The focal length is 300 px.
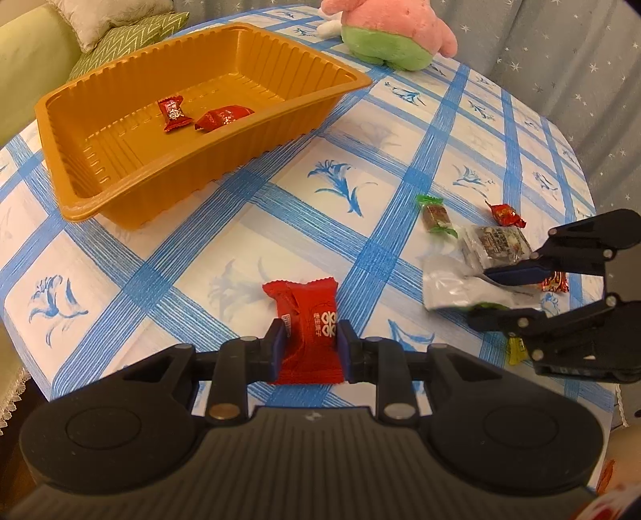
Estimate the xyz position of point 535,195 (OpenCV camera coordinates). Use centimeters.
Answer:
(29.7, -7.8, 31.4)

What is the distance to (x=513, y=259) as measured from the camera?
21.5 centimetres

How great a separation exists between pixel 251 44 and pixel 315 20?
0.368 meters

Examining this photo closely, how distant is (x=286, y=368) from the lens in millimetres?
149

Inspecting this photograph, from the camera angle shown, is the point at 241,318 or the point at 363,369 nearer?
the point at 363,369

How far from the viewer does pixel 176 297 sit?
0.177 meters

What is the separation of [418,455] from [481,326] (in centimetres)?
17.6

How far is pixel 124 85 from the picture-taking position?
9.28 inches

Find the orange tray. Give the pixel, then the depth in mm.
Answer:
(119,187), 133 mm

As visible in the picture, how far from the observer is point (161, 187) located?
0.174 metres

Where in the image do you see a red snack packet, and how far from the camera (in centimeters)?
(308, 324), 14.9 centimeters

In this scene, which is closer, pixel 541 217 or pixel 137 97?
pixel 137 97

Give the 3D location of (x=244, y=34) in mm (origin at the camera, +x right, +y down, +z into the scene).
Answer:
(-86, -275, 294)

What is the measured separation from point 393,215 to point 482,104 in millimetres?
396

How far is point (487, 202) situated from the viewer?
284 millimetres

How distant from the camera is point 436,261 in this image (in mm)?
226

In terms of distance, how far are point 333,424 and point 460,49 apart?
2.629 feet

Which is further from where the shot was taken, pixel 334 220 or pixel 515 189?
pixel 515 189

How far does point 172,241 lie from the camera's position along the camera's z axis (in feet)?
0.647

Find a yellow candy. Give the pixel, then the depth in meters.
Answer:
[517, 348], 0.187 meters
